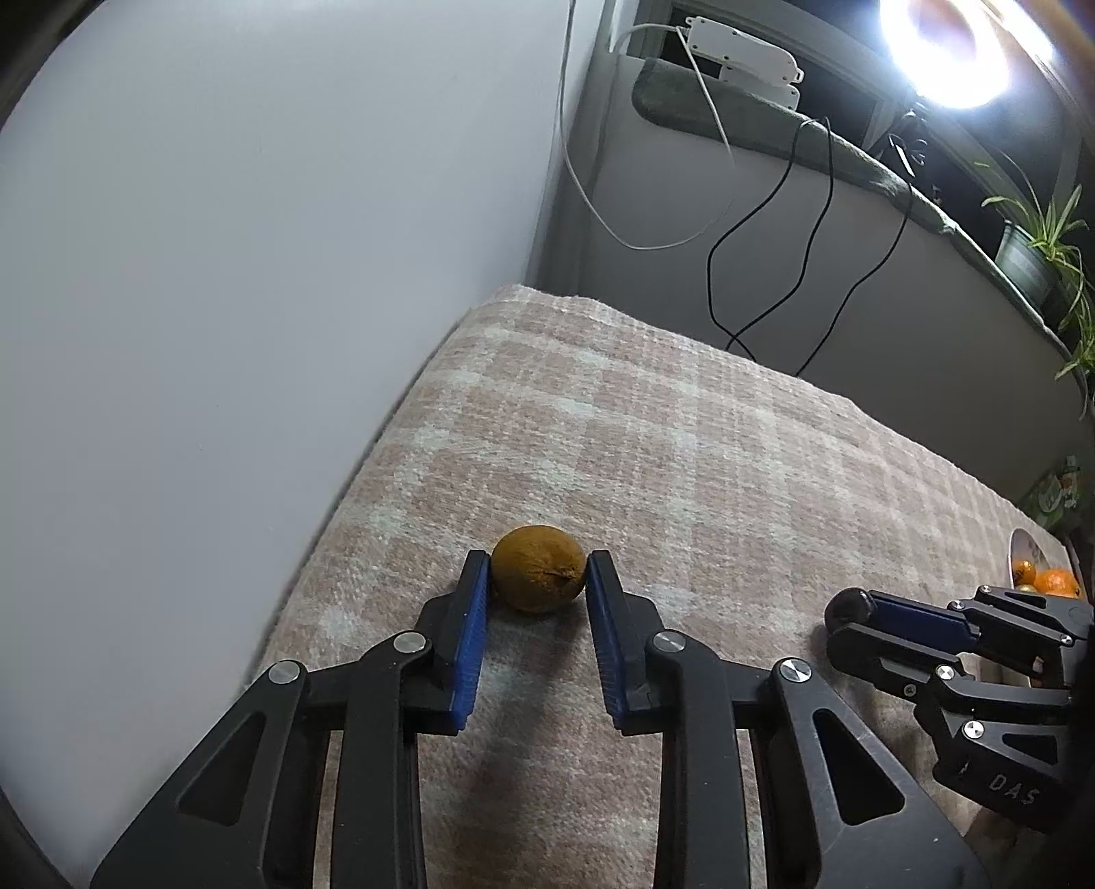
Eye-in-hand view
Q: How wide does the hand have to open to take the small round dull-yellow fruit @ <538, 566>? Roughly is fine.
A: 26 millimetres.
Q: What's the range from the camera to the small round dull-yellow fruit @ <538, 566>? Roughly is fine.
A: 109 millimetres.
